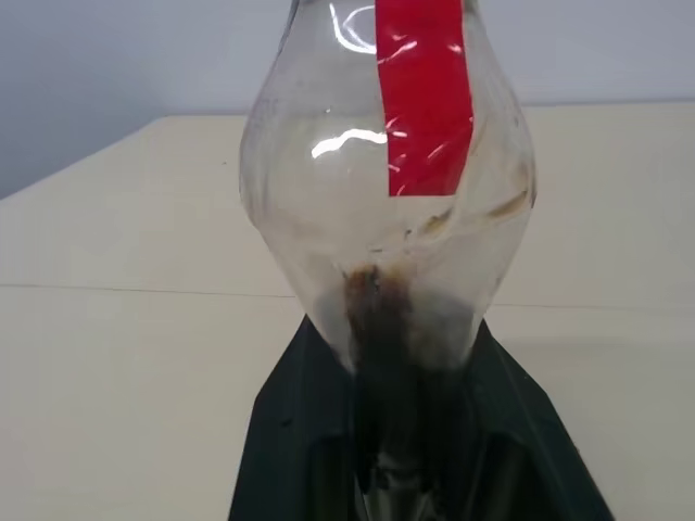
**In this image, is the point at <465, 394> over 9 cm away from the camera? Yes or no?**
no

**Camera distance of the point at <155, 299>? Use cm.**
23 cm

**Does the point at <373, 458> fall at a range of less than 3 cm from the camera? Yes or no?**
no

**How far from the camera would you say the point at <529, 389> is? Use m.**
0.07 m

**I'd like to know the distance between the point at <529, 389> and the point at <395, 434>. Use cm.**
2 cm

